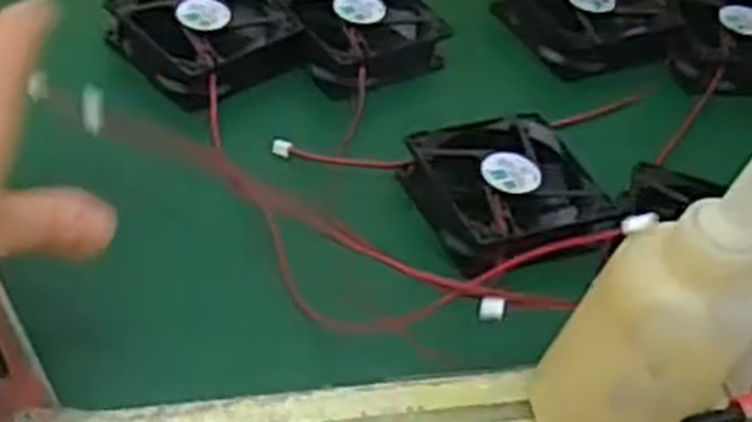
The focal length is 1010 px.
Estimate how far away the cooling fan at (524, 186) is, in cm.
49.9
